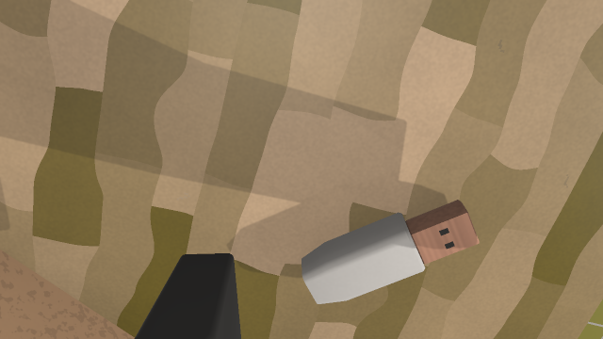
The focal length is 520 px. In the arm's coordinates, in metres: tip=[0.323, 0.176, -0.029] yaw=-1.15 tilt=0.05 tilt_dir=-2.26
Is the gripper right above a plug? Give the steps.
Plug: pixel (385, 252)
Going straight down, the gripper lands at: (417, 242)
Offset right in the picture ≈ -0.007 m
Offset up in the picture ≈ 0.000 m
Picture right, in the arm's axes = (cos(yaw), sin(yaw)) = (cos(-1.15), sin(-1.15)) = (0.408, -0.913)
Picture up, in the arm's axes = (-sin(yaw), cos(yaw)) = (0.913, 0.408)
Move = offset right * picture right + offset up * picture up = -0.007 * (0.408, -0.913) + 0.000 * (0.913, 0.408) = (-0.003, 0.006) m
Target = tip + move = (0.323, 0.176) + (-0.003, 0.006) = (0.320, 0.182) m
Distance to move = sqrt((-0.003)^2 + 0.006^2) = 0.007 m
Lined up (within 0.02 m)? 0.007 < 0.02, so yes
